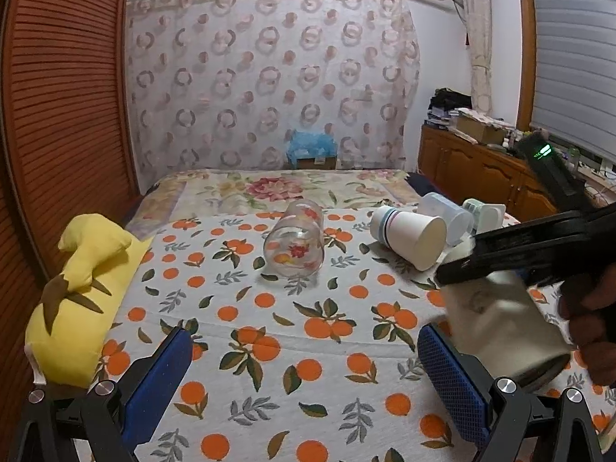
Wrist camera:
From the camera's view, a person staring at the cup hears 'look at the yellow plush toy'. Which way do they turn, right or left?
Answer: left
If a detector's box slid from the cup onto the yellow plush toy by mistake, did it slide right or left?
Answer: left
